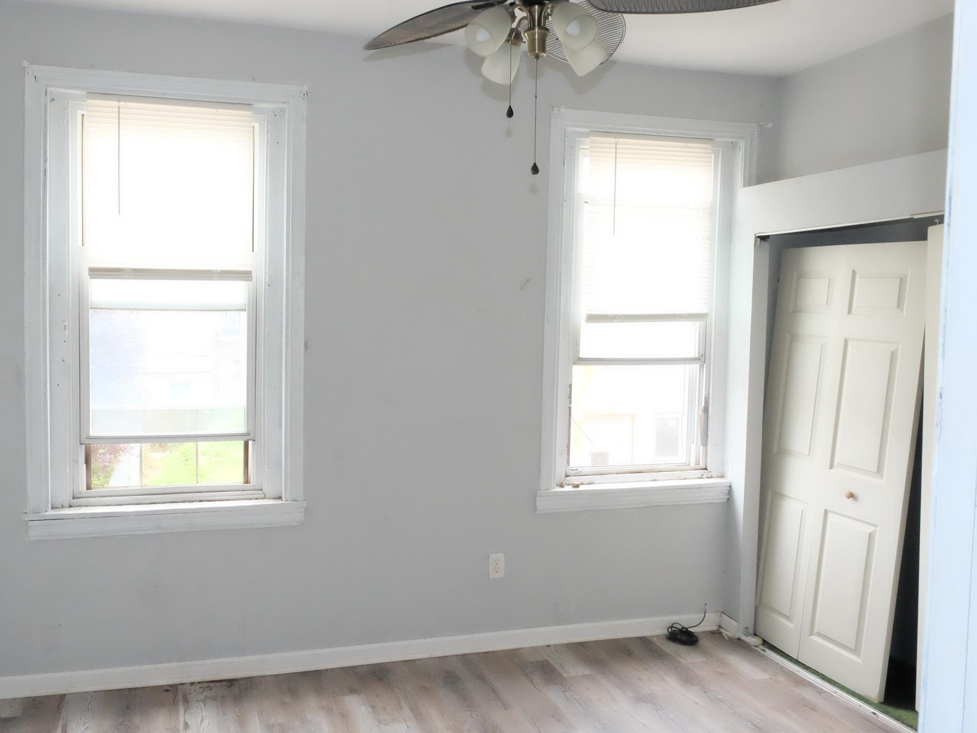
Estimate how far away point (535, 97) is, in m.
2.240
